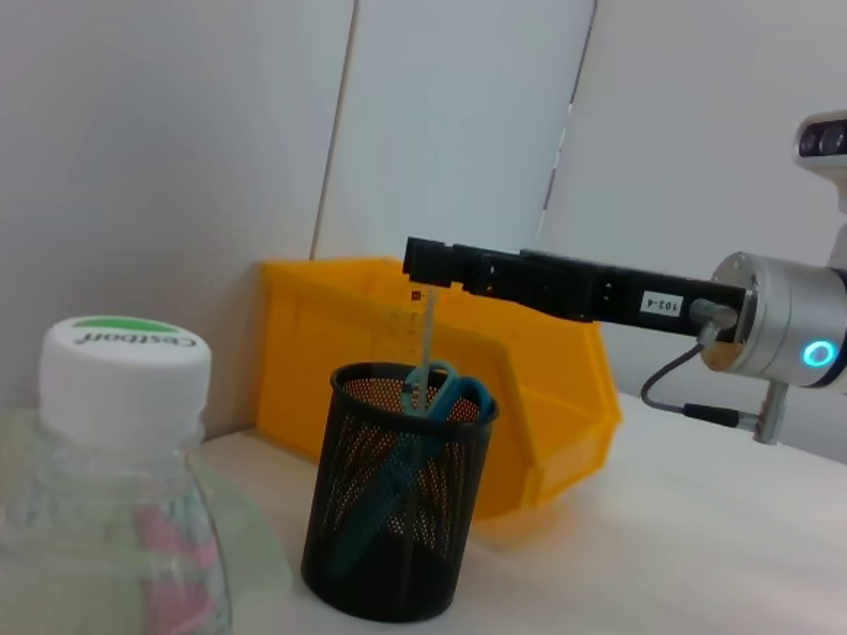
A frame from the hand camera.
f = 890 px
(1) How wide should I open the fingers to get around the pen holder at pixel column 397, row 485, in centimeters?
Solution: About 7.6 cm.
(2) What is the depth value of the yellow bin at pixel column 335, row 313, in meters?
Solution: The camera is 0.552 m from the yellow bin at pixel column 335, row 313.
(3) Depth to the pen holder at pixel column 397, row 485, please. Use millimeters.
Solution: Roughly 403 mm from the viewpoint.
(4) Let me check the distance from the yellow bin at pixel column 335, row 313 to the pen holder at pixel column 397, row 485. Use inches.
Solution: Close to 6.9 in.
